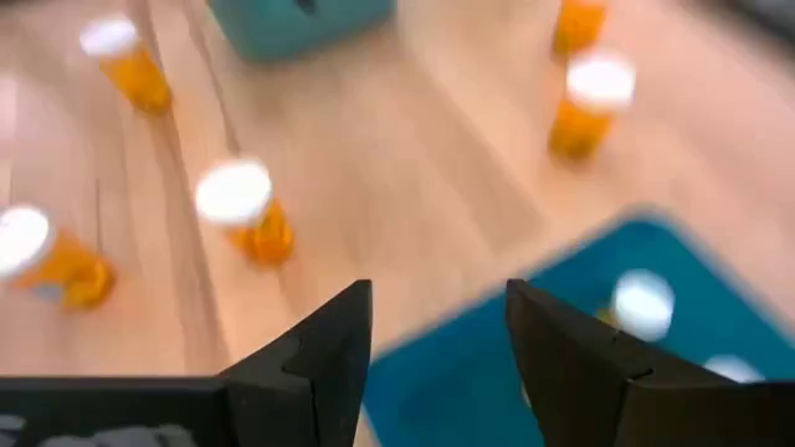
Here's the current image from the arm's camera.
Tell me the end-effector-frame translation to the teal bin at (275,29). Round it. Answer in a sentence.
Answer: In the end effector's frame, the offset from the fingertips to the teal bin at (275,29) is 13 centimeters left, 9 centimeters up and 31 centimeters forward.
